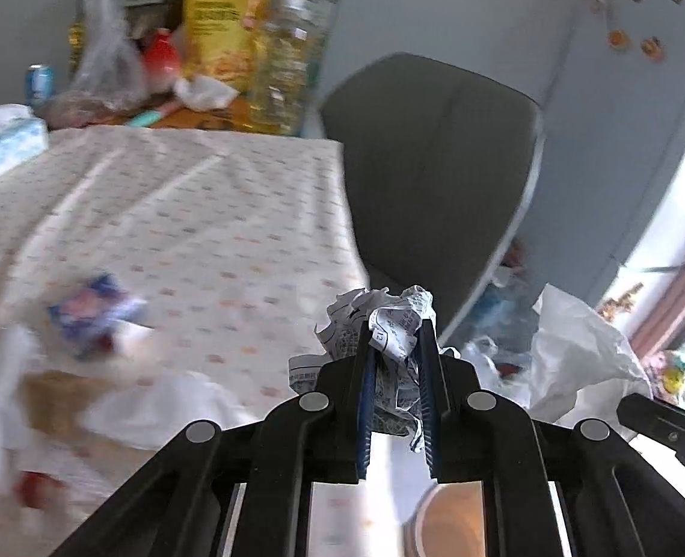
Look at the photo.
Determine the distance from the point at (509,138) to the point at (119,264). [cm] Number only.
60.9
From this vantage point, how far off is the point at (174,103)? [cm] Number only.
61.2
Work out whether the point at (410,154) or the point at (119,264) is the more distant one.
point at (410,154)
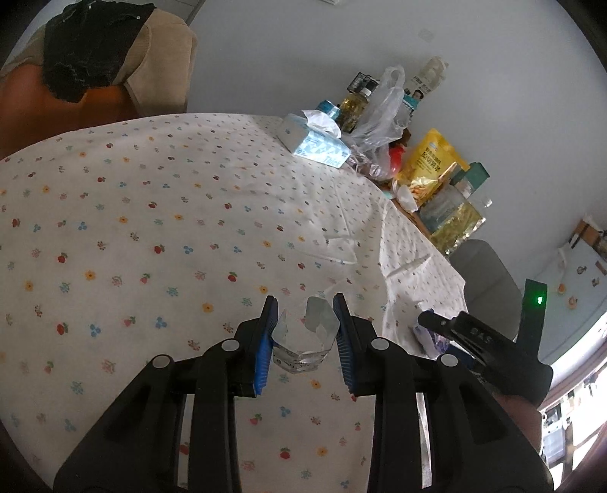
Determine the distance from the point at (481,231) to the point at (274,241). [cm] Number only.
111.5
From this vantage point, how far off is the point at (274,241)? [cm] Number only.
21.6
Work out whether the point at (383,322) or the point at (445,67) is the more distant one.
point at (445,67)
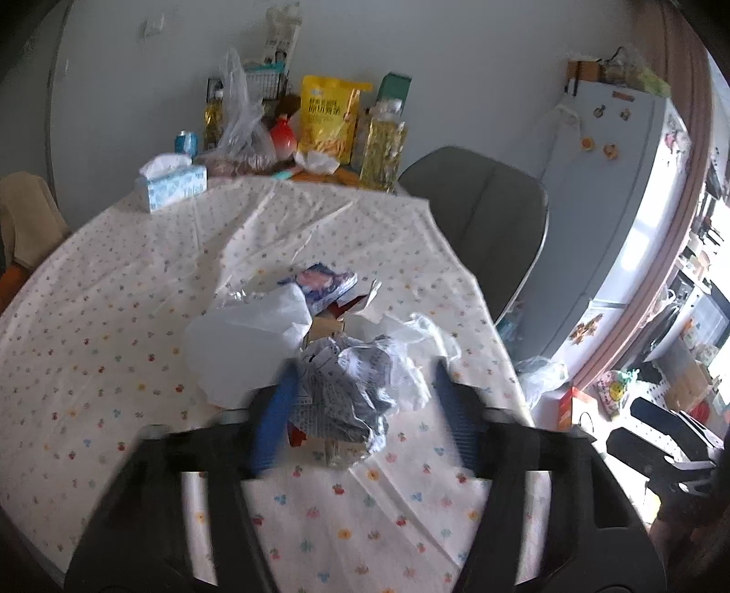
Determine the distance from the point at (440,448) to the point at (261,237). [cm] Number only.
33.8
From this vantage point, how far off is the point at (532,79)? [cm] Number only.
75.3
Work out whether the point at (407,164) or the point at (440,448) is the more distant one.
point at (407,164)
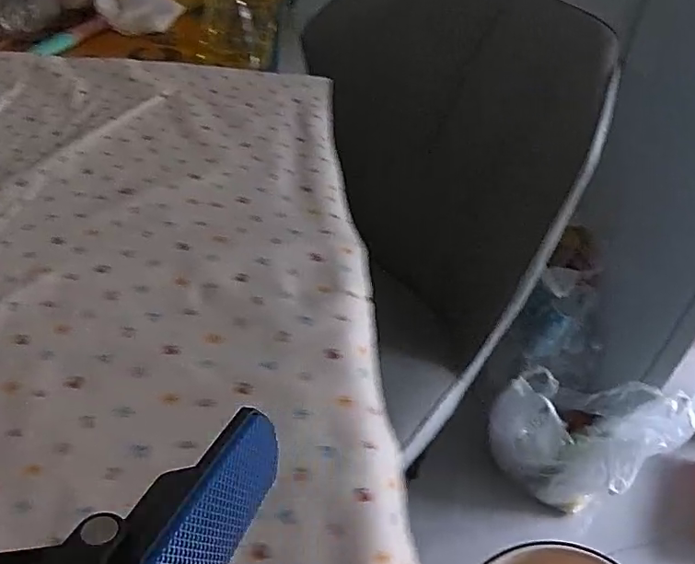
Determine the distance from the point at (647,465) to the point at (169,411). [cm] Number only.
125.0
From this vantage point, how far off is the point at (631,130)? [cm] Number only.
107.6
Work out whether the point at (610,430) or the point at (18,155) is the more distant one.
point at (610,430)
